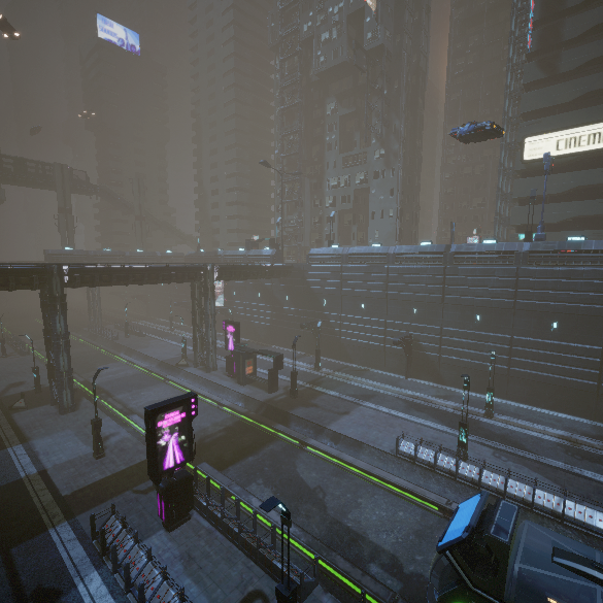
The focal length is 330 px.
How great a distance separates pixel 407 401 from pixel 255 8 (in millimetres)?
86633

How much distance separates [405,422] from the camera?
25494 millimetres

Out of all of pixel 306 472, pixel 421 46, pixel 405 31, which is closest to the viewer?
pixel 306 472

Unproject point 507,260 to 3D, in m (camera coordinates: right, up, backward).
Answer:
(18.10, 3.60, -29.02)

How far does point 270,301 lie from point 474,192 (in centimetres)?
4555

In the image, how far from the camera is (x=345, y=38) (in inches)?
1942

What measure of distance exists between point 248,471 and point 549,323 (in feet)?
86.4

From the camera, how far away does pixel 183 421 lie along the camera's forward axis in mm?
15230

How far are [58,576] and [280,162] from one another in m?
59.7

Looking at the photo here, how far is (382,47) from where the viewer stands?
4633cm

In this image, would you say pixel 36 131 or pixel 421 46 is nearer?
pixel 421 46

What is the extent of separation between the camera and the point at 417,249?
34.3m

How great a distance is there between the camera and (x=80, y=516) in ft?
52.0

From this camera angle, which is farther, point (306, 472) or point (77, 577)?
point (306, 472)

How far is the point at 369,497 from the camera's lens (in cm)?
1878

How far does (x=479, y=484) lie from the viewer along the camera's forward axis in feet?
58.6

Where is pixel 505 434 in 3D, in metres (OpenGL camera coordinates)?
(14.76, -9.64, -23.72)

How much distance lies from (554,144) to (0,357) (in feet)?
228

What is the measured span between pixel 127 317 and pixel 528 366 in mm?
71920

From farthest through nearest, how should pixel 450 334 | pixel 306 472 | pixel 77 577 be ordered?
pixel 450 334
pixel 306 472
pixel 77 577

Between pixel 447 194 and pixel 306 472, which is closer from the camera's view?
pixel 306 472

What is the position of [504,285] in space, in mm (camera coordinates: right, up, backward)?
(17804, 1424, -28941)

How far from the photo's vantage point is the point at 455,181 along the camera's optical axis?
6689cm
